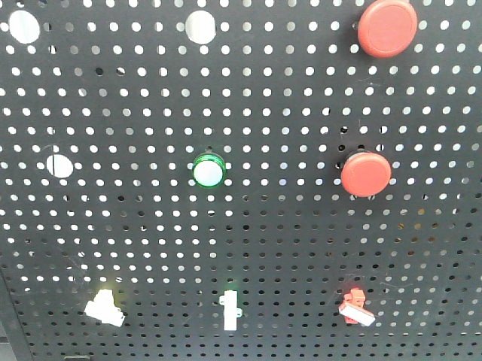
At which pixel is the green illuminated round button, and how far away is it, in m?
(208, 169), 0.302 m
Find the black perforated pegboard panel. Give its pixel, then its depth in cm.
(181, 180), 32.0 cm
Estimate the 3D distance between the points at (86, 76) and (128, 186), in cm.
9.5
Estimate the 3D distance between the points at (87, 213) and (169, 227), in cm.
7.5
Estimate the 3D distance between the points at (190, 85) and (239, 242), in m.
0.151
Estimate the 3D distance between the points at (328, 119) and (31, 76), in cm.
23.3
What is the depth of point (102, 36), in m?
0.269
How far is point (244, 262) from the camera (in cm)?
36.0
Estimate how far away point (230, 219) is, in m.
0.339
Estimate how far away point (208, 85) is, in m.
0.284
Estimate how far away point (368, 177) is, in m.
0.295
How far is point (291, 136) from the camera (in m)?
0.302
